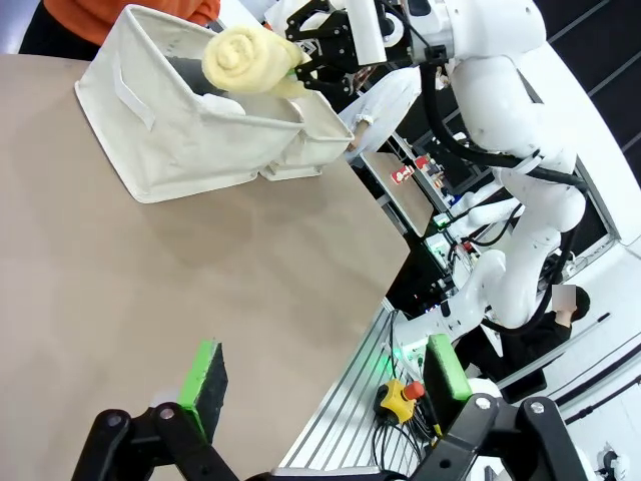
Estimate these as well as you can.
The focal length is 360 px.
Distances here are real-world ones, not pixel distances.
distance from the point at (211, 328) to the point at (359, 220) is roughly 60.9 cm
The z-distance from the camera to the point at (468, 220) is 192.1 cm.
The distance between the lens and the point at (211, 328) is 36.0 cm.
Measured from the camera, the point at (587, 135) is 313.6 cm away.
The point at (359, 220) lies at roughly 91.0 cm from the camera.
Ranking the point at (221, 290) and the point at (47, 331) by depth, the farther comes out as the point at (221, 290).
